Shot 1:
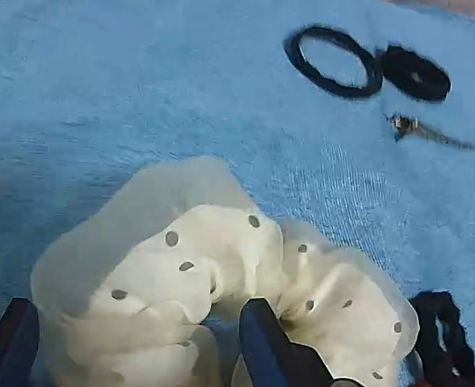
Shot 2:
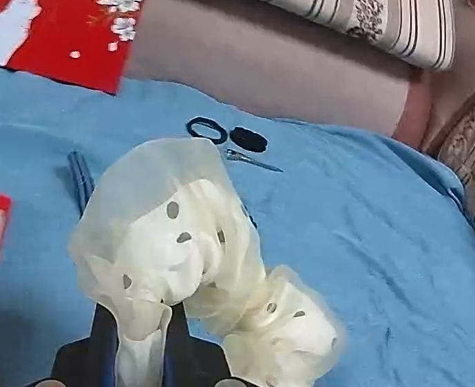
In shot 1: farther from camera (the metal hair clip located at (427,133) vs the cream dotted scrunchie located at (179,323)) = metal hair clip
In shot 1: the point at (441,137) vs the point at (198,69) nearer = point at (198,69)
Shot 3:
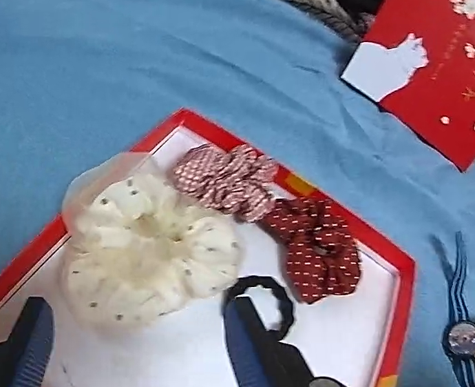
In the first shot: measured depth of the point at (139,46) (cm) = 19.5
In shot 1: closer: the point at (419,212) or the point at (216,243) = point at (216,243)
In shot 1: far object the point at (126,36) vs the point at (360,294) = point at (126,36)
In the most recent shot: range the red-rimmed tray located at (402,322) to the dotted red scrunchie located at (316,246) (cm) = 10.0
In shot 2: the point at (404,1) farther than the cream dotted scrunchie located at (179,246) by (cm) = 55.8
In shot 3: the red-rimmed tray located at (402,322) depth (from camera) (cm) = 32.2
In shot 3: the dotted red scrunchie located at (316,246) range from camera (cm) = 32.5
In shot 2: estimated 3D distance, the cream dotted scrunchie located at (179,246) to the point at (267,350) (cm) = 4.0
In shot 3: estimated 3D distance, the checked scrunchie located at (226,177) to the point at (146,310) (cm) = 12.6
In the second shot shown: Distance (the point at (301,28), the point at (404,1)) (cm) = 21.0
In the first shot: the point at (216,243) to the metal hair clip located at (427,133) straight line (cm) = 17.3
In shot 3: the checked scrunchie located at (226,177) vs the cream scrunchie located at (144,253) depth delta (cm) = 6.4
